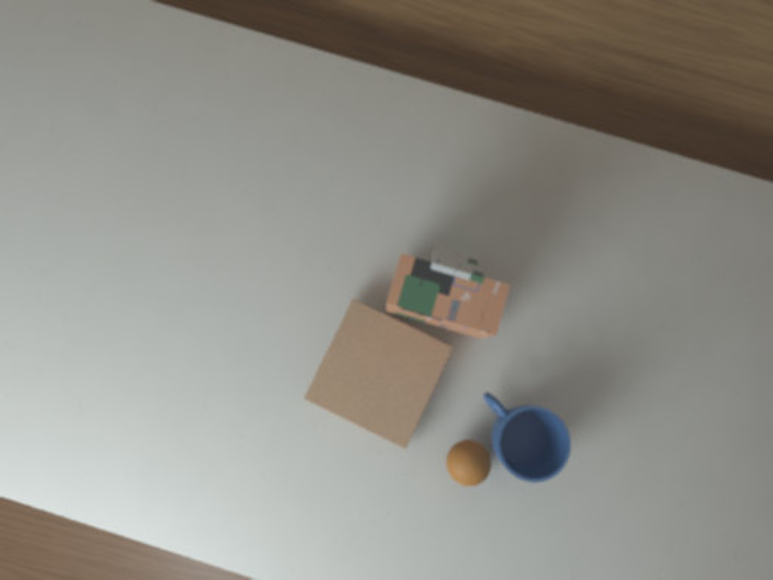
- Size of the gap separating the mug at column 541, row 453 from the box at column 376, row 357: 59 millimetres
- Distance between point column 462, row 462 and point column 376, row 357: 168 millimetres
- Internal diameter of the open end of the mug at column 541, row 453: 81 millimetres
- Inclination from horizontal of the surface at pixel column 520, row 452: 0 degrees
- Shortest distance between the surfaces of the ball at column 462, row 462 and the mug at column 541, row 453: 8 millimetres
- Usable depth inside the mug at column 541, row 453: 65 millimetres
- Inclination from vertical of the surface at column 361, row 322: 90 degrees
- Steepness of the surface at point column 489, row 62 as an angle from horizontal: 90 degrees
